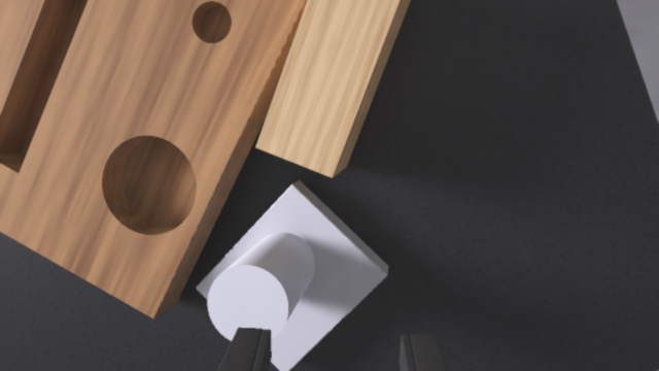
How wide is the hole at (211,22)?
about 2 centimetres
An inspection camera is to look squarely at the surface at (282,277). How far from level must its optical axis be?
about 1 deg
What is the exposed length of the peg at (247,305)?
about 6 centimetres
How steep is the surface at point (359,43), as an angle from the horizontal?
about 0 deg
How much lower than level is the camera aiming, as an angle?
about 79 deg
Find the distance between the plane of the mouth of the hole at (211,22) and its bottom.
about 1 centimetre
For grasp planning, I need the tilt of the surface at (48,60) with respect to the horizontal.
about 90 deg
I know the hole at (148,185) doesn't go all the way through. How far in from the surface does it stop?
about 2 centimetres
